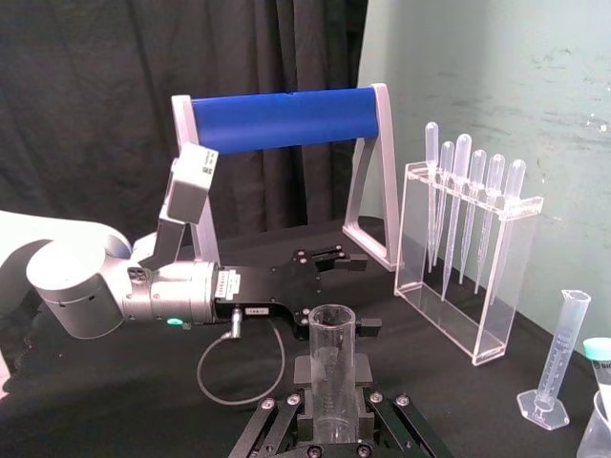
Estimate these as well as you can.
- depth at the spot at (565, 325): 12.1 inches
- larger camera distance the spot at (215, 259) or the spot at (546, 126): The spot at (546, 126)
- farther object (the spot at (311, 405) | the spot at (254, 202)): The spot at (254, 202)
